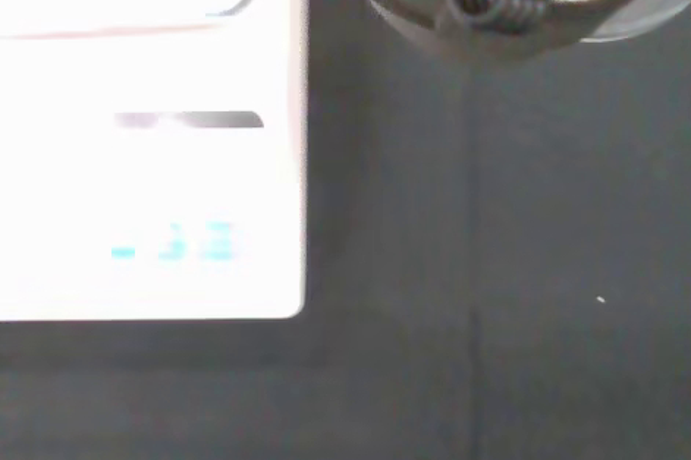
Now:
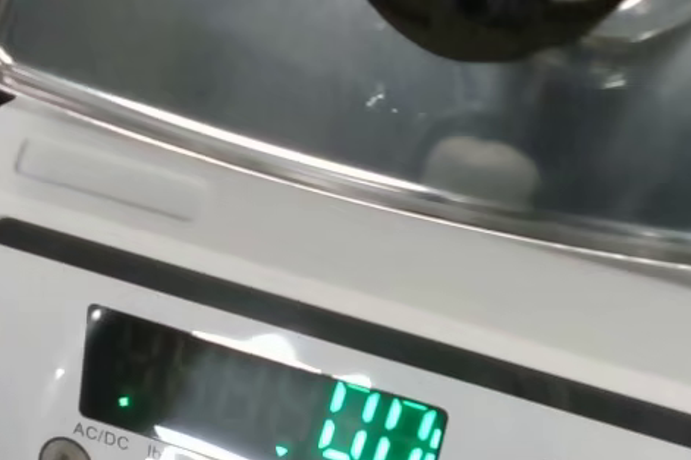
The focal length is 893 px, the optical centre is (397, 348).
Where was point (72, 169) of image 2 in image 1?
out of view
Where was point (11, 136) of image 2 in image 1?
out of view
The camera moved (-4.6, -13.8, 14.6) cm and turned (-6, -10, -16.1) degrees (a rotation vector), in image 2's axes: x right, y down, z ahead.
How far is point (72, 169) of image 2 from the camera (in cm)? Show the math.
In image 1: out of view, so can't triangulate
Depth ≈ 17.7 cm
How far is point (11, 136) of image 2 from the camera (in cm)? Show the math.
In image 1: out of view, so can't triangulate
Depth ≈ 17.8 cm
